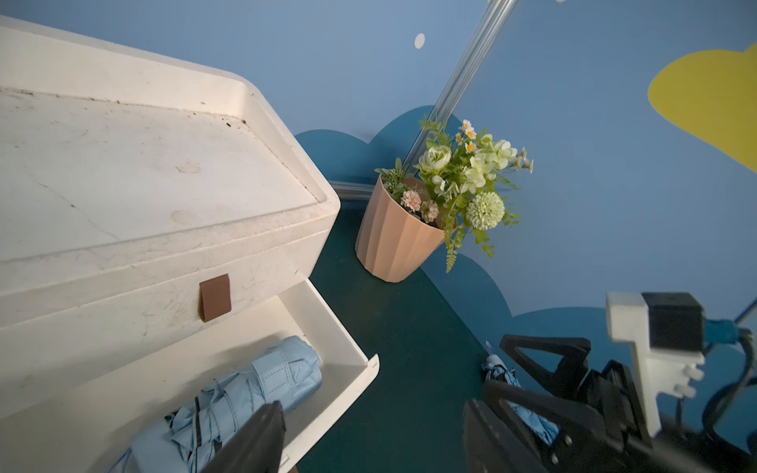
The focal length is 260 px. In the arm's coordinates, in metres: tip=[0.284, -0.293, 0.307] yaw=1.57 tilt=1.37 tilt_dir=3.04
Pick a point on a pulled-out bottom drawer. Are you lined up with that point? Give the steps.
Pulled-out bottom drawer: pixel (75, 432)
Going straight down, the gripper lands at: (317, 454)
Offset right in the picture ≈ -0.151 m
Offset up in the picture ≈ 0.033 m
Picture right, in the arm's axes = (cos(yaw), sin(yaw)) = (cos(1.57), sin(1.57)) = (0.001, 1.000)
Picture up, in the arm's axes = (-sin(yaw), cos(yaw)) = (-1.000, 0.001)
Move = offset right × picture right + offset up × picture up = -0.151 × (0.001, 1.000) + 0.033 × (-1.000, 0.001) = (-0.033, -0.151) m
Goal = tip + move = (0.284, -0.293) + (-0.033, -0.151) = (0.251, -0.444) m
Length of the move = √((-0.033)² + (-0.151)²) = 0.155 m
Lined up (within 0.02 m)? 0.155 ≥ 0.02, so no
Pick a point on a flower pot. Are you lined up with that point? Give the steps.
Flower pot: pixel (395, 243)
Going straight down, the gripper lands at: (317, 454)
Offset right in the picture ≈ 0.137 m
Offset up in the picture ≈ 0.372 m
Picture right, in the arm's axes = (cos(yaw), sin(yaw)) = (cos(1.57), sin(1.57)) = (0.001, 1.000)
Picture up, in the arm's axes = (-sin(yaw), cos(yaw)) = (-1.000, 0.001)
Move = offset right × picture right + offset up × picture up = 0.137 × (0.001, 1.000) + 0.372 × (-1.000, 0.001) = (-0.372, 0.137) m
Goal = tip + move = (0.284, -0.293) + (-0.372, 0.137) = (-0.088, -0.156) m
Length of the move = √((-0.372)² + 0.137²) = 0.396 m
Lined up (within 0.02 m)? 0.396 ≥ 0.02, so no
